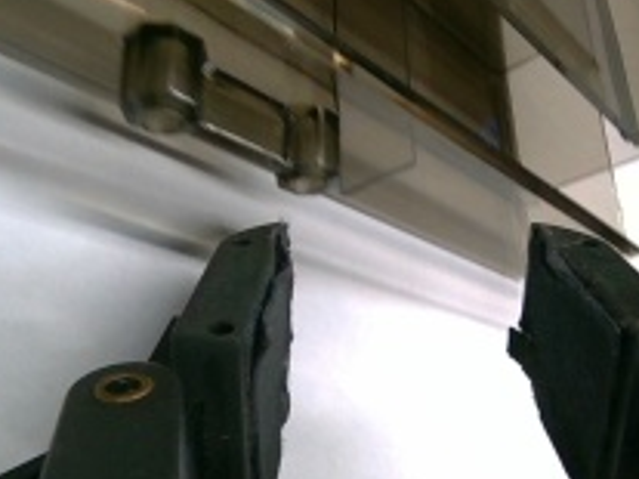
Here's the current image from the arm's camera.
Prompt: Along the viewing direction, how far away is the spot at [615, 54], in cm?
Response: 13.4 centimetres.

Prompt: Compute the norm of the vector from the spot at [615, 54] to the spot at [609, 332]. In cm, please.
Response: Approximately 8.4 centimetres.

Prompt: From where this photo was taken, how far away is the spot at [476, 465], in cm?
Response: It's roughly 13.6 centimetres from the lens.

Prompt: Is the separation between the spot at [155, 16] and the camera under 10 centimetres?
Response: Yes.

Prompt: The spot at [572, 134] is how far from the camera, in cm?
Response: Close to 17.1 centimetres.

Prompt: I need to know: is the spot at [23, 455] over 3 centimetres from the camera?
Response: Yes.

